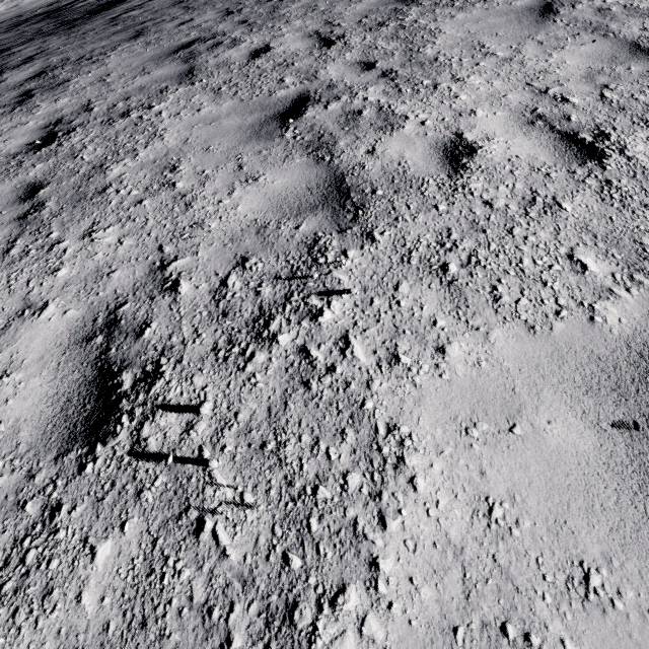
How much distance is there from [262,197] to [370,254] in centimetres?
115

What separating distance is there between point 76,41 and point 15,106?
528 cm

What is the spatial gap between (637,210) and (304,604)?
10.4ft

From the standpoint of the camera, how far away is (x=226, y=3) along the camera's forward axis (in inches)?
320

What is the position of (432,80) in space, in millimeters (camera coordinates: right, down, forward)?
(1234, -2788, 3709)

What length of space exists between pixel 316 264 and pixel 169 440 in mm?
1397

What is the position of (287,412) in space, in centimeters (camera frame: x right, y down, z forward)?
(-19, 46, 170)

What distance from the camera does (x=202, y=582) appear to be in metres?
1.33

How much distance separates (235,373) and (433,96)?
3.60 m

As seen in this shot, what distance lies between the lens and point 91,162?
345 centimetres

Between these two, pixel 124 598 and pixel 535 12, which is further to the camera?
pixel 535 12

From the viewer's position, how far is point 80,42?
8.11m

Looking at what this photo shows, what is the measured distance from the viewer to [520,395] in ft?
5.38

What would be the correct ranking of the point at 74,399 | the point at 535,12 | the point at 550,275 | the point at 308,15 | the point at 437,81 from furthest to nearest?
1. the point at 308,15
2. the point at 535,12
3. the point at 437,81
4. the point at 550,275
5. the point at 74,399

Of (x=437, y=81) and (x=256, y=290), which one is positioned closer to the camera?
(x=256, y=290)

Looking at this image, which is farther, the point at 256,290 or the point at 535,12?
the point at 535,12

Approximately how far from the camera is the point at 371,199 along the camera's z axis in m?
2.61

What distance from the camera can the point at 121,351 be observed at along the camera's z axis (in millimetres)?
2014

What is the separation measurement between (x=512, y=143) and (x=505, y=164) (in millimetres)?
357

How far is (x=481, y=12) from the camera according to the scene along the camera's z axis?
484 centimetres

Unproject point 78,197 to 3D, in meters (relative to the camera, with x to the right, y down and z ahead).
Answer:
(-2.31, -1.20, 3.05)

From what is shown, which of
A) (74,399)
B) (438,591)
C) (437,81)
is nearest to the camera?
(438,591)

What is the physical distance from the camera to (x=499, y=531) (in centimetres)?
134
